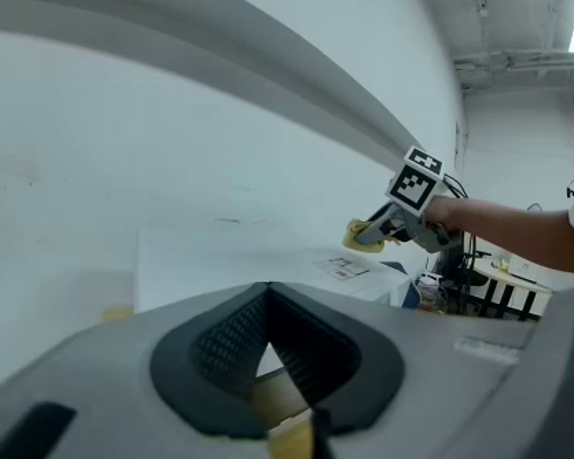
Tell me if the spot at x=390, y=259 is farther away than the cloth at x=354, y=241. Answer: Yes
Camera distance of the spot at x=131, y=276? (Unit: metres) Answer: About 0.433 m
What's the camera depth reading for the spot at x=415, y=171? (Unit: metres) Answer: About 0.269 m
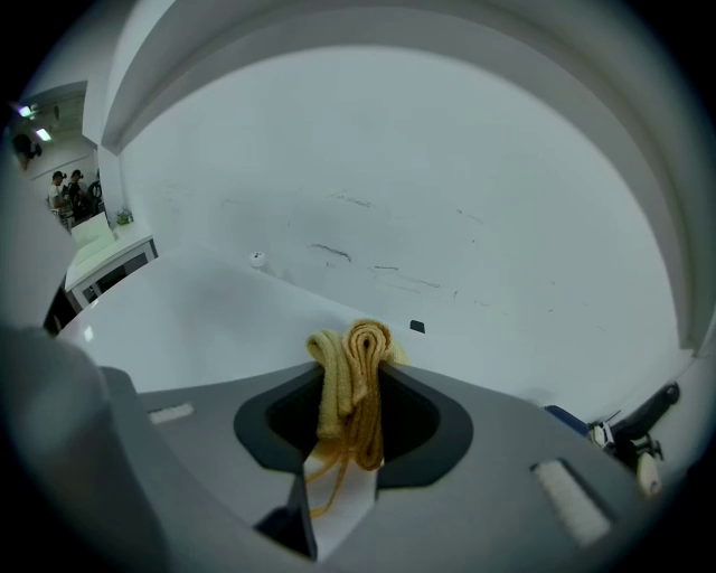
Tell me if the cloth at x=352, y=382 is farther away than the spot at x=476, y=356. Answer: No
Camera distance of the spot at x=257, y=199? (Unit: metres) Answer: About 0.292 m
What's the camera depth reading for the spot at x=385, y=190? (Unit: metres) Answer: About 0.227 m
